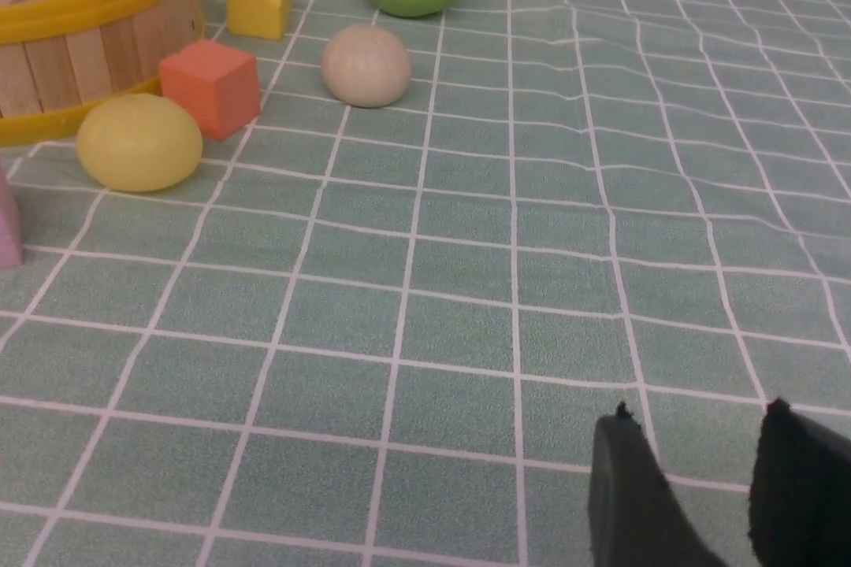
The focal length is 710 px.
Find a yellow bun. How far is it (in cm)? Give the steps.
Pixel: (139, 142)
Opposite edges: (139, 94), (139, 192)
Span in the image = 192 − 94 = 98 px
Physical span ≈ 4.5 cm
Distance from the camera = focal length × physical span ÷ span in the image = 710 × 4.5 ÷ 98 = 32.6 cm
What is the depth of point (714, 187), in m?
0.381
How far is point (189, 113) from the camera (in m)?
0.373
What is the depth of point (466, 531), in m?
0.229
